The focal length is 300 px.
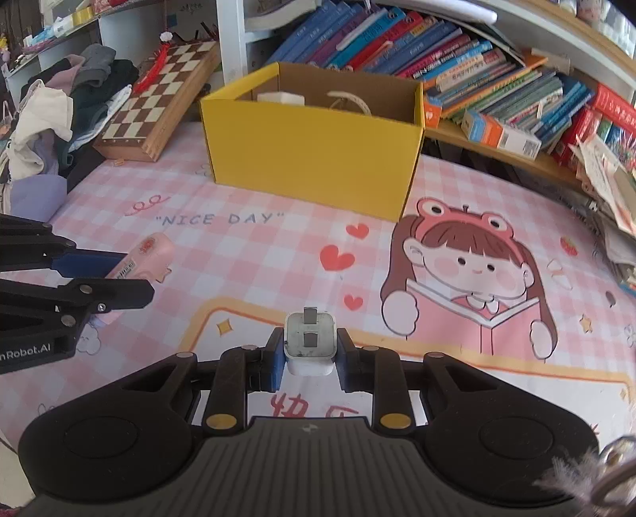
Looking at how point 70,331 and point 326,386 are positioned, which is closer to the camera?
point 70,331

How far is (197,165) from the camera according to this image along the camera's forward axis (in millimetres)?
399

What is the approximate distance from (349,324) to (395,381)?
16.7 cm

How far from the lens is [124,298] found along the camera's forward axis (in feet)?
0.460

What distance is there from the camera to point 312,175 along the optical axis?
0.311m

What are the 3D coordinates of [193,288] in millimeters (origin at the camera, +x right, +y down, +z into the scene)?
(-108, 22, 262)

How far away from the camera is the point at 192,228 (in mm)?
314

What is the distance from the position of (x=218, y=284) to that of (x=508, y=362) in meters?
0.277

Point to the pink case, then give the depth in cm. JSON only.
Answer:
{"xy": [143, 254], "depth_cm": 16.0}

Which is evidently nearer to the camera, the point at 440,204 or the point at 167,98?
the point at 440,204

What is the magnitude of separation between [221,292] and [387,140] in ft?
0.679

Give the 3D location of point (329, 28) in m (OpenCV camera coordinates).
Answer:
(0.036, -0.412, 0.393)

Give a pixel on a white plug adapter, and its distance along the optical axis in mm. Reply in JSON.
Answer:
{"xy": [310, 344], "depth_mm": 130}

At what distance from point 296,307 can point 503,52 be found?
0.530 metres

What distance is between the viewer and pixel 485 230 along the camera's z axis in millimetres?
325

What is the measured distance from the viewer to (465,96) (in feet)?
1.339

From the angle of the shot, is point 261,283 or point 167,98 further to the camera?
point 167,98

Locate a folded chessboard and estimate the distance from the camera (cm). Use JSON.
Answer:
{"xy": [158, 95], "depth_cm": 40.0}

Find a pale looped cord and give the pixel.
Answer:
[350, 101]

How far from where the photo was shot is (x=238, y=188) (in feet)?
1.182

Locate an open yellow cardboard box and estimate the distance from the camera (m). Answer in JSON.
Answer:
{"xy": [313, 155], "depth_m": 0.291}

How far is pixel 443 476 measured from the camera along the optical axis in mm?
37
